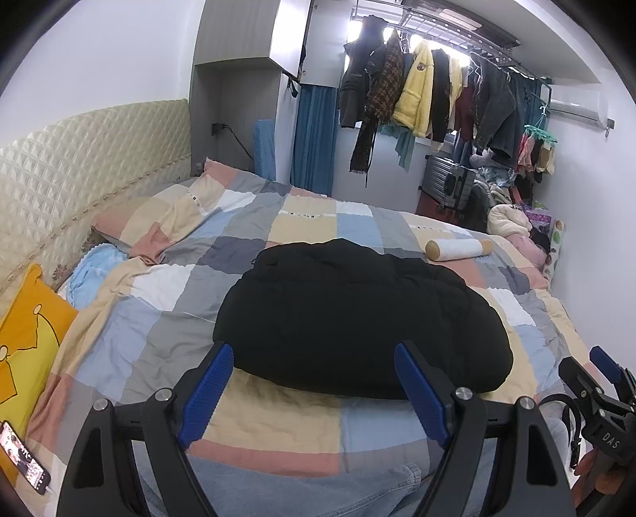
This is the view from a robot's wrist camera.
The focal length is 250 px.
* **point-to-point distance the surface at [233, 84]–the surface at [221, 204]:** 1047 mm
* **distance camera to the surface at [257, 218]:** 872 mm
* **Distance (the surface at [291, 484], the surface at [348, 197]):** 2571 mm
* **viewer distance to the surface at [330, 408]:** 357 mm
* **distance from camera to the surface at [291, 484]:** 247 mm
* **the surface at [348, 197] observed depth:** 2518 mm
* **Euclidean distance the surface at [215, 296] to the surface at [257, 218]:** 434 mm
